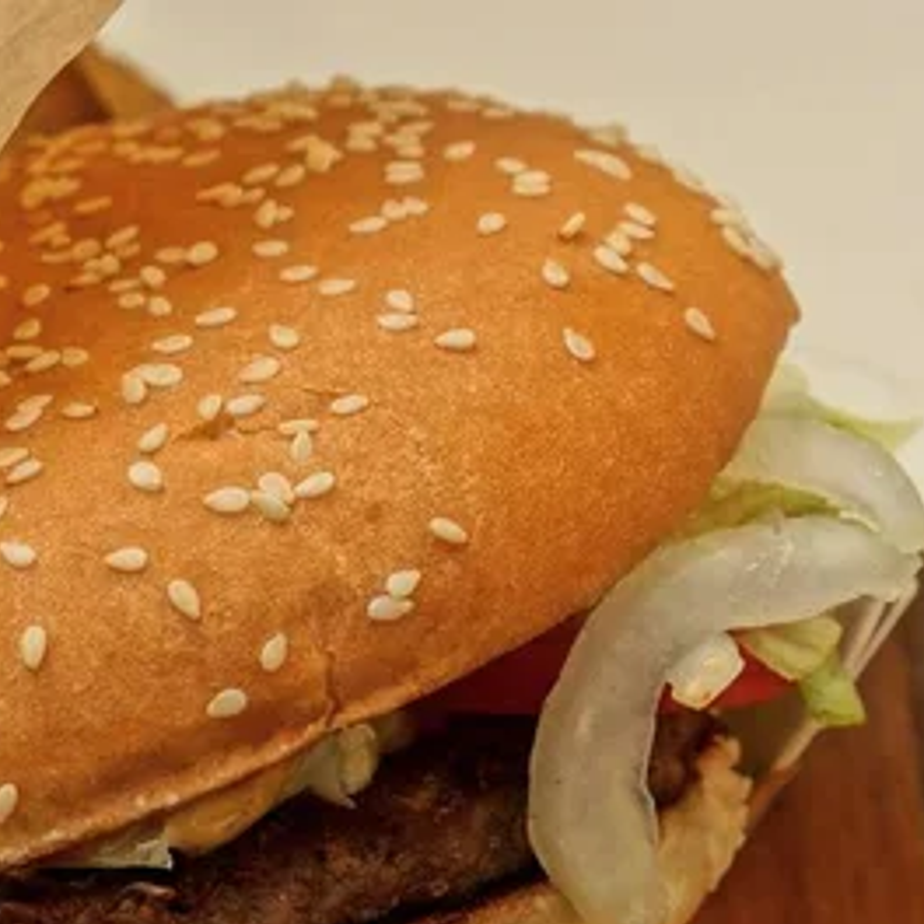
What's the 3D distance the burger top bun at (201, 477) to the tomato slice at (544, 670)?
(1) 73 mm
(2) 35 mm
(2)
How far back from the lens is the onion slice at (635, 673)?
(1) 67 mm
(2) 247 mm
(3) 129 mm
(2)
